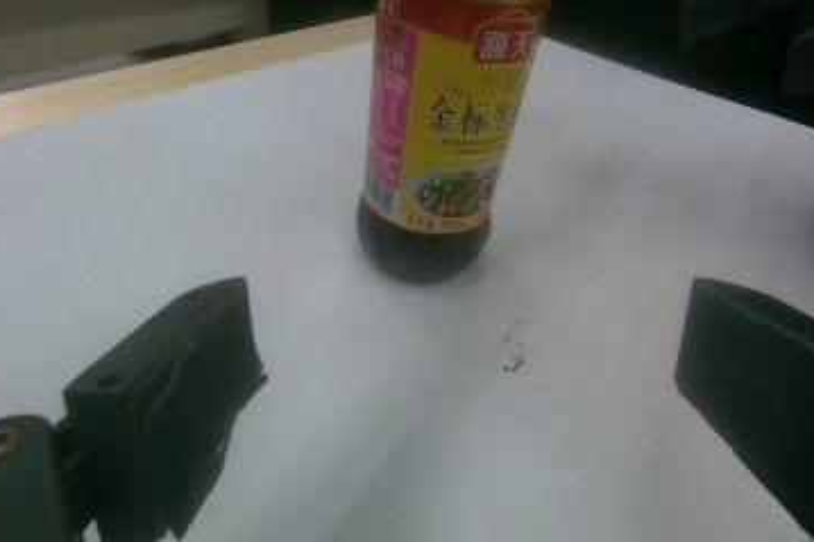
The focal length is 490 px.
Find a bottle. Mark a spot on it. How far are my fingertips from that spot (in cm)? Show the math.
Where the fingertips would meet: at (457, 302), depth ≈ 11.4 cm
Bottle: at (441, 134), depth ≈ 18.2 cm
Forward = object depth - fingertip depth = 18.2 - 11.4 = 6.8 cm
Right of the fingertips ≈ 0.0 cm
Down from the fingertips ≈ -5.7 cm
Total distance = sqrt(forward^2 + right^2 + down^2) = sqrt(6.8^2 + 0.0^2 + (-5.7)^2) = 8.9 cm
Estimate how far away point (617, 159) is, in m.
0.36
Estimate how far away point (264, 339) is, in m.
0.20
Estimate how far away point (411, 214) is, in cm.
20.7
